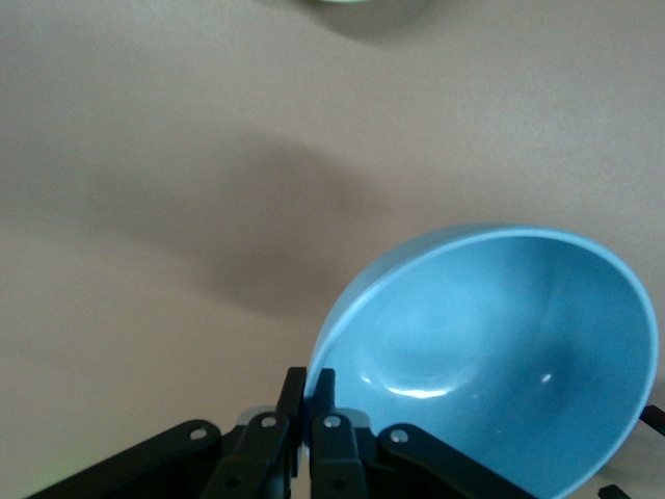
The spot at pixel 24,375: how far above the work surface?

0.0 centimetres

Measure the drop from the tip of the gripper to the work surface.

16.6 centimetres

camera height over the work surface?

29.8 centimetres

